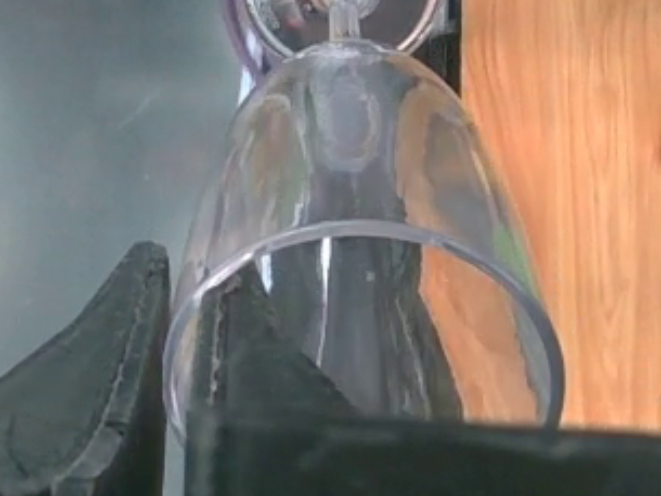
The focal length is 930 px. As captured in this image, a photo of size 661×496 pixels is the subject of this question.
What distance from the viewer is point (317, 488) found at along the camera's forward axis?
3.4 centimetres

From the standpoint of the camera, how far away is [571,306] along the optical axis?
0.539 meters

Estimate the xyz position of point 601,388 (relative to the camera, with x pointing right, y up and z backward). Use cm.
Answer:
(14.2, -7.3, -52.6)

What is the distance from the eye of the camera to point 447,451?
0.116 ft

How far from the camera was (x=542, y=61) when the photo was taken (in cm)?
57.9

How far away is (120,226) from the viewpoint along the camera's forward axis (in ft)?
1.943

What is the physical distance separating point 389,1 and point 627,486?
28.2cm

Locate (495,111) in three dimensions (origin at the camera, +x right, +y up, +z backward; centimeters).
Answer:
(9.8, 8.4, -57.6)

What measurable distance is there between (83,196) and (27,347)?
104 millimetres

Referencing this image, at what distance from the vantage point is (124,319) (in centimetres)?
10.7

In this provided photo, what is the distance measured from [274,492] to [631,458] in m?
0.013

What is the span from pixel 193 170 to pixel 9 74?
0.545 feet

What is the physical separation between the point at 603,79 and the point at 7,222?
0.390 metres

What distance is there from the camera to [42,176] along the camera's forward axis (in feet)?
2.010

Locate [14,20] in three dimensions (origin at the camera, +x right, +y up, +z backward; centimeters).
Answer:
(-23.4, 16.8, -65.2)

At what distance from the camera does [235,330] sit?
105 millimetres

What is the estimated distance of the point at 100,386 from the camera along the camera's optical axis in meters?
0.088

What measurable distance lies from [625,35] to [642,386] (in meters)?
0.207
